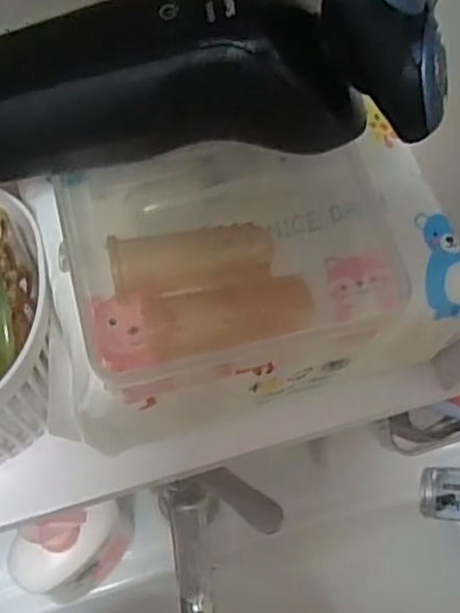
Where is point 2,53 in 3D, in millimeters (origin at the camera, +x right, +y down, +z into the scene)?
(-61, -68, 184)

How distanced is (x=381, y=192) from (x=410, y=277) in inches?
1.28

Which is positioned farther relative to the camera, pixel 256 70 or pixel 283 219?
pixel 283 219

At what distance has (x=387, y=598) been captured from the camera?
2.227 ft

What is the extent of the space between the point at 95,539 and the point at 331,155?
1.207ft

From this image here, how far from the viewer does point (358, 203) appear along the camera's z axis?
0.774ft

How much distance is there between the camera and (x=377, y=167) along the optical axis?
0.244m

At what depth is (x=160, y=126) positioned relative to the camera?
0.598 ft

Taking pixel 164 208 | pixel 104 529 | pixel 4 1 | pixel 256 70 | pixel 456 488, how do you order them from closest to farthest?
1. pixel 256 70
2. pixel 4 1
3. pixel 164 208
4. pixel 104 529
5. pixel 456 488

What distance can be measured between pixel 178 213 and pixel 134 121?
4.8 cm

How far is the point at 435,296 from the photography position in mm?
232

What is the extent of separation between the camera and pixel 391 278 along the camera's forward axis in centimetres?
22.8

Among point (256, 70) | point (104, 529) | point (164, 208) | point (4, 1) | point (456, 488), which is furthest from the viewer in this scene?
point (456, 488)

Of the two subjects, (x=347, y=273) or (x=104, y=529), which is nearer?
(x=347, y=273)

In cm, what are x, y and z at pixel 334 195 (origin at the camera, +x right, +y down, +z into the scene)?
(3.6, -3.8, 23.6)

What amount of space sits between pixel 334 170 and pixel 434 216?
0.039 m

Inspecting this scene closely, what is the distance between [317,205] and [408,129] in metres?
0.059

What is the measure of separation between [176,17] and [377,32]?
0.049 m

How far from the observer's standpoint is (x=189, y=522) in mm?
494

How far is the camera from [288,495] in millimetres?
645

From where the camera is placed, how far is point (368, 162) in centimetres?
24.4

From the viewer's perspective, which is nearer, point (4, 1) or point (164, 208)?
point (4, 1)

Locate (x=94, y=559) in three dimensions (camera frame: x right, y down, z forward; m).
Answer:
(-0.105, 0.196, 0.497)
